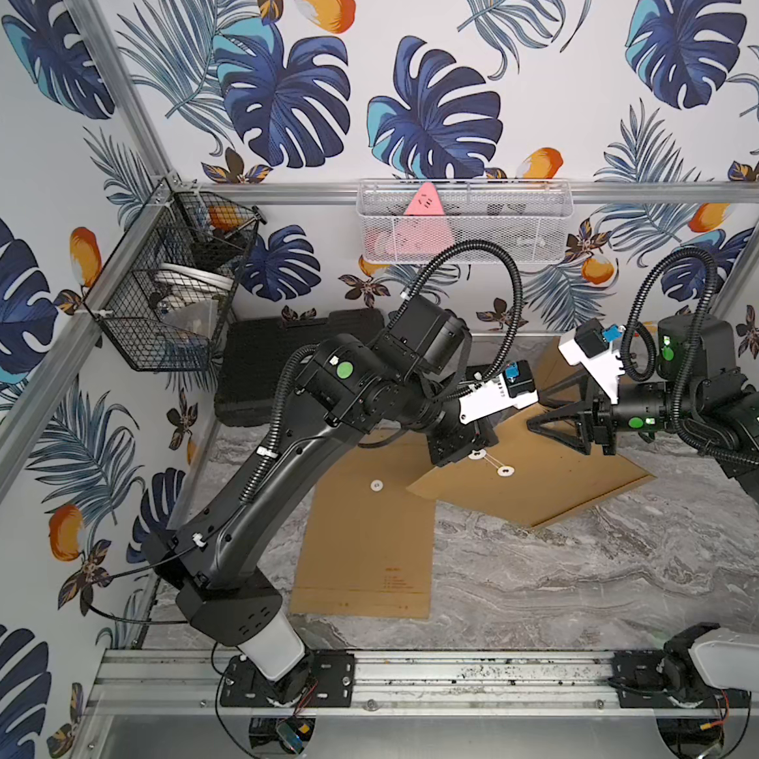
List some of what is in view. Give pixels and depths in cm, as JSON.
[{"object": "aluminium base rail", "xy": [424, 681], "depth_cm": 77.3}, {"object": "black wire basket", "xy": [156, 307], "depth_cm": 85.8}]
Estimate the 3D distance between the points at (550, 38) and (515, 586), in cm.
90.5
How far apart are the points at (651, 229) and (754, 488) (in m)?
0.75
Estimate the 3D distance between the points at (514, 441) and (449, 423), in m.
0.13
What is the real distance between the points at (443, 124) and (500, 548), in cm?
77.5
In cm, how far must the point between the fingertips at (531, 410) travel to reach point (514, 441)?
4.7
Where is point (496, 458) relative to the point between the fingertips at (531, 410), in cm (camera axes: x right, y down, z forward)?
-4.0, 6.8, 4.4
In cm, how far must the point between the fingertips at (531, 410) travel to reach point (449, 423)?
13.2
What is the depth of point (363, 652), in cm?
79.6
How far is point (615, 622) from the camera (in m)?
0.82
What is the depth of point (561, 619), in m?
0.82
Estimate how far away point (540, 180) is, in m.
0.94
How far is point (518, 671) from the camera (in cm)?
77.2
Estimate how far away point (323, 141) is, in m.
0.89
